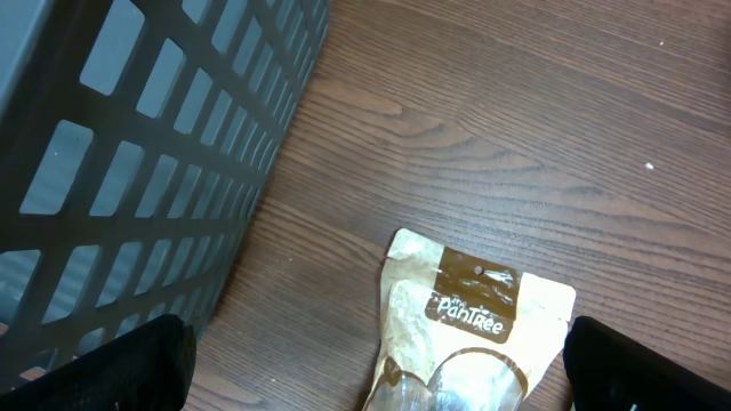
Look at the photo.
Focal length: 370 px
Between the spot at pixel (195,171) and the spot at pixel (506,348), the one lying at greater depth is the spot at pixel (506,348).
Measured from the camera, the spot at pixel (683,242) is 31.4 cm away.
The camera is separated from the spot at pixel (482,111) by 33.0 cm.
